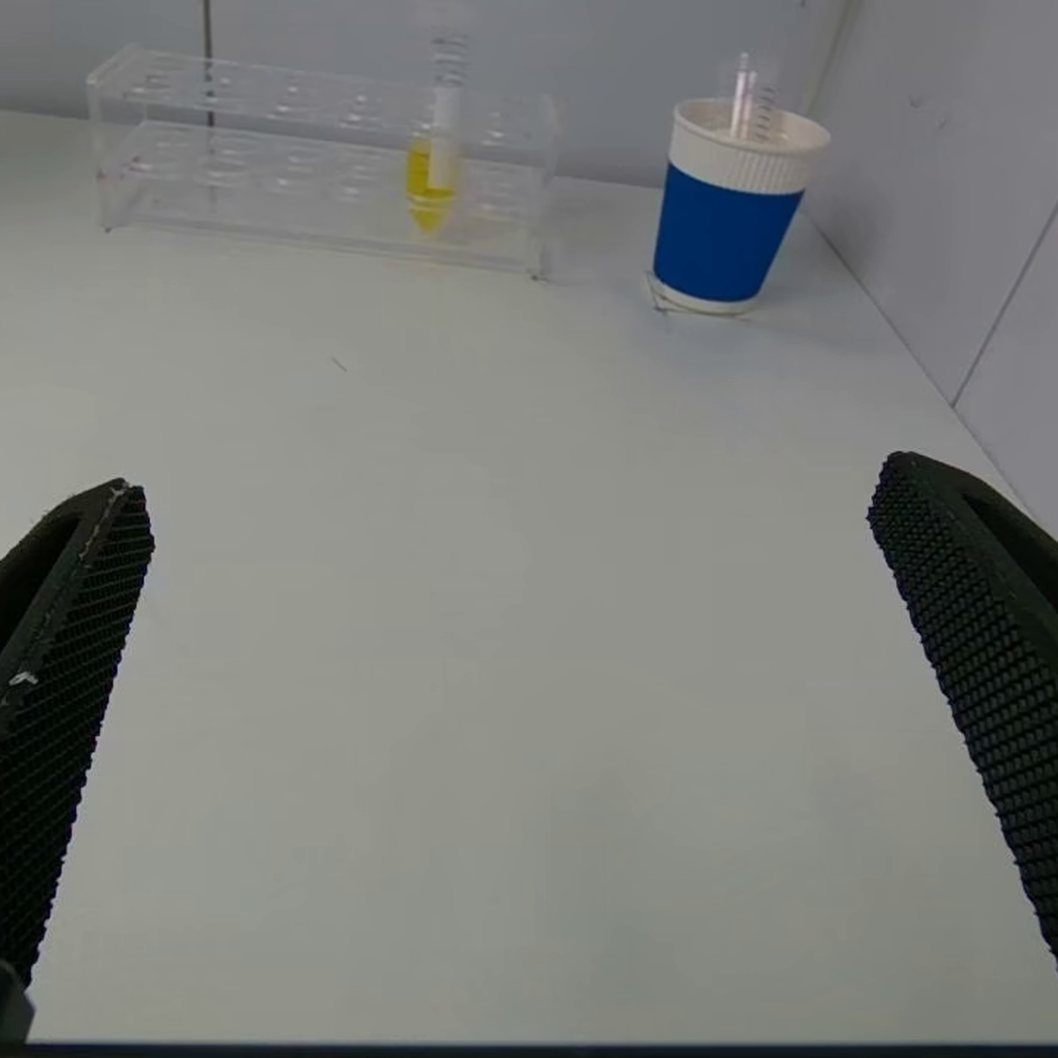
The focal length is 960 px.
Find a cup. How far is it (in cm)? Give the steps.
Pixel: (732, 178)
Edges: (714, 314), (749, 139)
Apparent span = sqrt((749 - 714)^2 + (314 - 139)^2) = 178 px
Real span ≈ 8.9 cm
Depth = focal length * real span / apparent span = 960 * 8.9 / 178 = 48.0 cm
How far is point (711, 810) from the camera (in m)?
0.26
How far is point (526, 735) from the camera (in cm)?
27.3
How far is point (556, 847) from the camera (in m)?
0.24
